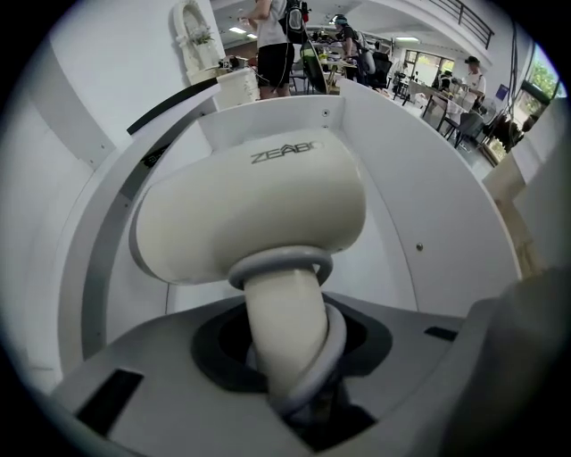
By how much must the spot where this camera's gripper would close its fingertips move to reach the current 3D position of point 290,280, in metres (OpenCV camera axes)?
(-0.007, -0.029, -0.050)

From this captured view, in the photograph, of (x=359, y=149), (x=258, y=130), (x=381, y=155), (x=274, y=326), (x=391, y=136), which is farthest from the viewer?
(x=258, y=130)

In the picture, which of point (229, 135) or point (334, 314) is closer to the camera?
point (334, 314)

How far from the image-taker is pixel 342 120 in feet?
0.696

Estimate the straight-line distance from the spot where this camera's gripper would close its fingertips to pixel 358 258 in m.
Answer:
0.066

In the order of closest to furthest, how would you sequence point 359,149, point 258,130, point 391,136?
point 391,136 < point 359,149 < point 258,130

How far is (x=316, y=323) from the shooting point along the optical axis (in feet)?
0.184

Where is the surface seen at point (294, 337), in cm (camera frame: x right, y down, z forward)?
(0.3, 5.1, 5.2)

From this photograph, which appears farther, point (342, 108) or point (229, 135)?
point (229, 135)

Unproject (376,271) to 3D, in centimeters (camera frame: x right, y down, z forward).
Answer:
(8.5, 4.3, 11.3)

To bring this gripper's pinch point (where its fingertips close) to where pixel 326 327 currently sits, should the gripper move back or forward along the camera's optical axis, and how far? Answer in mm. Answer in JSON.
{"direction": "back", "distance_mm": 52}

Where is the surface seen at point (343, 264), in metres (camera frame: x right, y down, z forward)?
(0.052, 0.036, 0.120)

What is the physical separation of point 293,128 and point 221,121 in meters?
0.143

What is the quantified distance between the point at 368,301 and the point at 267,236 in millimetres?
112

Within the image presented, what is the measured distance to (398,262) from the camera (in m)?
0.112

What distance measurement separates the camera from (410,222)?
10.4 centimetres

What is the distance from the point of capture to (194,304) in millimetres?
118

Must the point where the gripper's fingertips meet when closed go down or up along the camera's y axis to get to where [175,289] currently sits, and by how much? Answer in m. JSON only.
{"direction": "down", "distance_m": 0.023}

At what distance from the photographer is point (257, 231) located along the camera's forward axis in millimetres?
54

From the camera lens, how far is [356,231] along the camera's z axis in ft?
0.209

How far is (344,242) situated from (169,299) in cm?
20.1

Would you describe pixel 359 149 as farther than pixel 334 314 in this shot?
Yes

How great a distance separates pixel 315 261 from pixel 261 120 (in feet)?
0.910

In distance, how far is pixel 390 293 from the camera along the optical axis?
0.102 meters

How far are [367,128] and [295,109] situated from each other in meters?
0.135

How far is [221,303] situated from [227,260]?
3.4 centimetres

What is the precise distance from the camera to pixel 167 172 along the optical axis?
0.514ft
